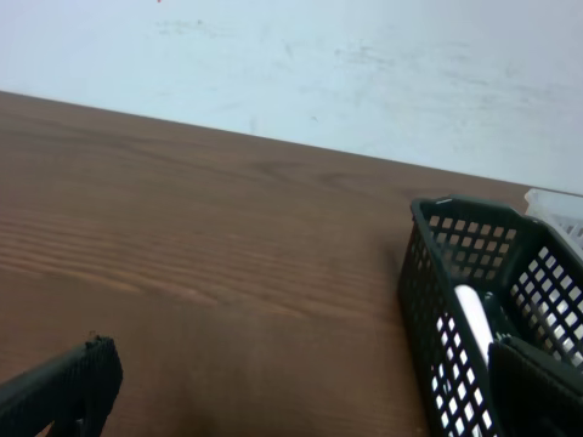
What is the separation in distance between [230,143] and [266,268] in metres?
0.267

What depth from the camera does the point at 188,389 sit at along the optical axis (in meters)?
0.254

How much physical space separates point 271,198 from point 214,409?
0.862 feet

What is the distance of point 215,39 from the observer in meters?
0.520

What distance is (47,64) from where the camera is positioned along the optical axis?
0.560m

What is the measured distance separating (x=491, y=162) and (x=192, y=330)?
51.4cm

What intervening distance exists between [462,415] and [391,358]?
0.301 ft

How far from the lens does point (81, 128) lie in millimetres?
536

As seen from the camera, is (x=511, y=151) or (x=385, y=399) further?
(x=511, y=151)

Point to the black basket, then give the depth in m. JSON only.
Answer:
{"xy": [447, 305], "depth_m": 0.247}

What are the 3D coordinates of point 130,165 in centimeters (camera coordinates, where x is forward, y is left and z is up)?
(47.3, 19.2, 6.3)

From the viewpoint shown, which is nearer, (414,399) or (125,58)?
(414,399)

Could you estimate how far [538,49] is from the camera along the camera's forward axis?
1.646 ft

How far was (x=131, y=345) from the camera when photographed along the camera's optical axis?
10.76 inches

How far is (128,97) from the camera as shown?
0.577 m

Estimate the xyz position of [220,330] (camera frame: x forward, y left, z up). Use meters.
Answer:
(0.296, 0.053, -0.084)

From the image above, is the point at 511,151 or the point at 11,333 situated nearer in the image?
the point at 11,333

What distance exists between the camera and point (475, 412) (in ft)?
0.641
